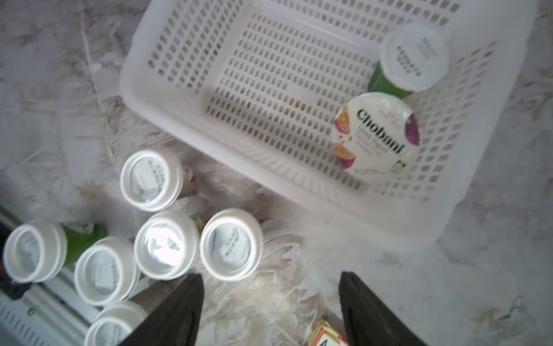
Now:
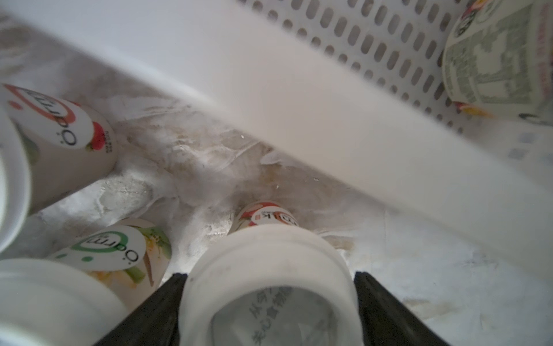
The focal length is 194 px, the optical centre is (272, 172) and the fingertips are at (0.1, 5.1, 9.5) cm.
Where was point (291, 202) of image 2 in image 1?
[269, 213]
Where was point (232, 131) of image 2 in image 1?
[244, 178]
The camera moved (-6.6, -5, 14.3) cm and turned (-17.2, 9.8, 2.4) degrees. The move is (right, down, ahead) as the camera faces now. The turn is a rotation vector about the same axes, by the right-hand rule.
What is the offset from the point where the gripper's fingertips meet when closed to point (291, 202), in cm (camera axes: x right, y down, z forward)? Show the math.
In image 1: (269, 213)
Lens distortion: small
With the camera's turn undone = (269, 213) rotated by (17.2, -9.8, -2.4) degrees = (236, 155)
Shift in x = 236 - 291 = -55 px
Pixels from centre = 236 - 272 = -36 px
Depth = (focal length * move right - pixels from centre * move ahead) / shift = (194 * (-6.6) - (-36) * 14.3) / (-55) = (-1280.4 - (-514.8)) / (-55) = -765.6 / (-55) = 13.9 cm
Right of the camera ≈ 1.3 cm
Down from the camera ≈ 2.0 cm
Offset = (right, down, depth) - fingertips = (1.3, 2.0, 13.9) - (0.1, 5.1, 9.5) = (1.2, -3.1, 4.4) cm
If I closed now, would that point be between the fingertips? no
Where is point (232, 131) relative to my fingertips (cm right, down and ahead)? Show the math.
In image 1: (244, 178)
Lens distortion: small
With the camera's turn undone = (244, 178) rotated by (17.2, -9.8, -2.4) degrees = (206, 119)
Shift in x = 206 - 232 = -26 px
Pixels from centre = 206 - 272 = -66 px
Depth = (focal length * move right - pixels from centre * move ahead) / shift = (194 * (-6.6) - (-66) * 14.3) / (-26) = (-1280.4 - (-943.8)) / (-26) = -336.6 / (-26) = 12.9 cm
Right of the camera ≈ -2.7 cm
Down from the camera ≈ -2.5 cm
Offset = (right, down, depth) - fingertips = (-2.7, -2.5, 12.9) - (0.1, 5.1, 9.5) = (-2.8, -7.6, 3.4) cm
If I closed now, would that point be between the fingertips? no
